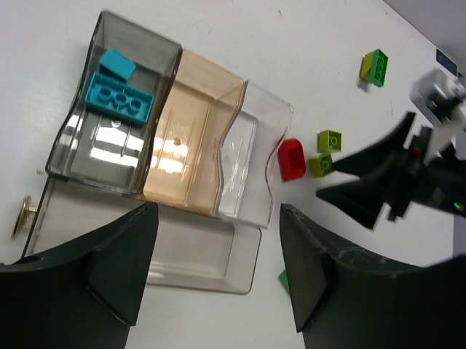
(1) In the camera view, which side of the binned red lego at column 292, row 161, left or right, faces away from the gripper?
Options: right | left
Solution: right
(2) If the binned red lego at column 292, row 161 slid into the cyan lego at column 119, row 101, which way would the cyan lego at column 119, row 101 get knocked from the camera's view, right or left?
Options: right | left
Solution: left
